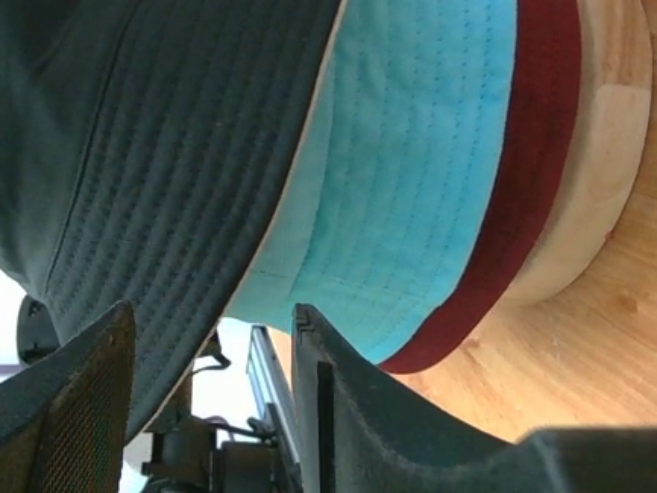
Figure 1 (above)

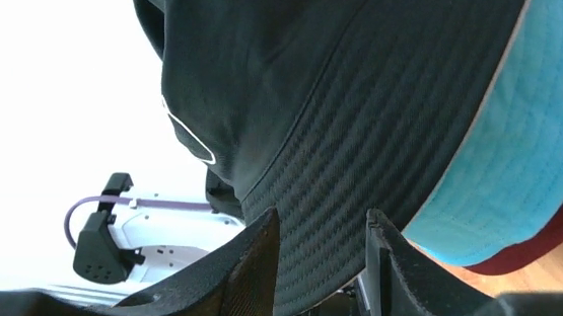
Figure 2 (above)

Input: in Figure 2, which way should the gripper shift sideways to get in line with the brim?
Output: Right.
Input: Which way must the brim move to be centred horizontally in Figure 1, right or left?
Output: Right.
